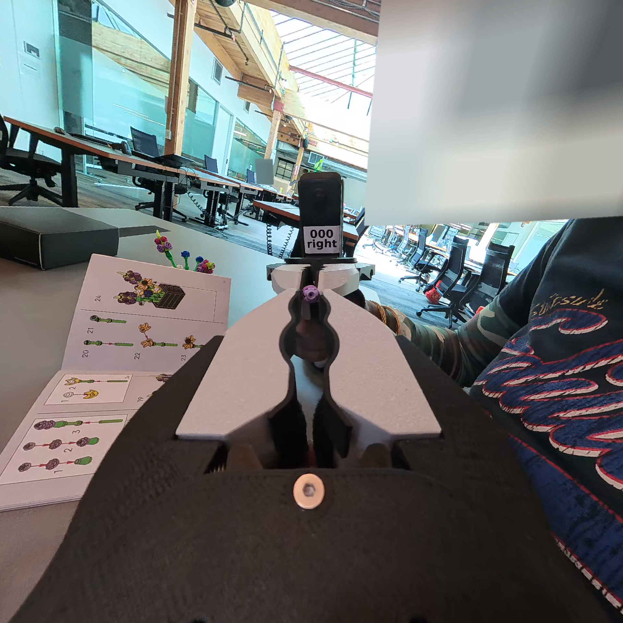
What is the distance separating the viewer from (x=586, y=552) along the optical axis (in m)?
0.122

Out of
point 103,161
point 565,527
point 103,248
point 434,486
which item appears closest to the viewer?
point 434,486

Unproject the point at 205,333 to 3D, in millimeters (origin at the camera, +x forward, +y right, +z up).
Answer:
(253, -102, -21)

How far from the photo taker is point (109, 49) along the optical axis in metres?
3.946

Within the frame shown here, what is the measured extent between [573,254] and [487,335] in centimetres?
14.5

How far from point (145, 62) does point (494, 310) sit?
632.3 cm

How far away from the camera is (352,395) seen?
7.2 centimetres

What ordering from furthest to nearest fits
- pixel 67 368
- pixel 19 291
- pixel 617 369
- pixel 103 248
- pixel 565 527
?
pixel 103 248 → pixel 19 291 → pixel 67 368 → pixel 617 369 → pixel 565 527

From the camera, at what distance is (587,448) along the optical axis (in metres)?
0.140

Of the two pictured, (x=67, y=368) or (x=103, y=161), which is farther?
(x=103, y=161)

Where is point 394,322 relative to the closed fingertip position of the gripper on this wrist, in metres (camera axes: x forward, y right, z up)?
(0.183, 0.104, -0.023)

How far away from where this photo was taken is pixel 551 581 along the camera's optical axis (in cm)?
4.2

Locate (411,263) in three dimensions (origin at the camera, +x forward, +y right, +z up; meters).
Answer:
(4.733, 1.819, 0.873)

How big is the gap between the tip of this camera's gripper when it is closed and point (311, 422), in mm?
140

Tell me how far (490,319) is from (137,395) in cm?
40.2

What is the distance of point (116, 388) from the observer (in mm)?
198

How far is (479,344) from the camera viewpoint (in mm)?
353

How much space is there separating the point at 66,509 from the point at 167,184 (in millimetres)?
3477

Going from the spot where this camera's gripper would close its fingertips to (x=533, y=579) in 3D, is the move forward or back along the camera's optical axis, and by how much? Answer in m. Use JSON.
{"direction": "back", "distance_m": 0.104}

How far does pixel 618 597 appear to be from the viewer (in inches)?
4.28

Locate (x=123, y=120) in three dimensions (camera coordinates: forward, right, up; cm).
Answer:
(435.3, -312.6, 317.5)

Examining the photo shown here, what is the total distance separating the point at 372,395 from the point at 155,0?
22.094ft

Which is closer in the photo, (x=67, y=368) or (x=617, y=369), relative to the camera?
(x=617, y=369)

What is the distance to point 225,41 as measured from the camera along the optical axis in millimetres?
4867

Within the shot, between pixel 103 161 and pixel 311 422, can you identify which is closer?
pixel 311 422

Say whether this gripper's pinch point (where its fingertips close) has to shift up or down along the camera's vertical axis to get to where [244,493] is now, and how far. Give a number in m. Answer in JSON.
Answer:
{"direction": "down", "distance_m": 0.044}
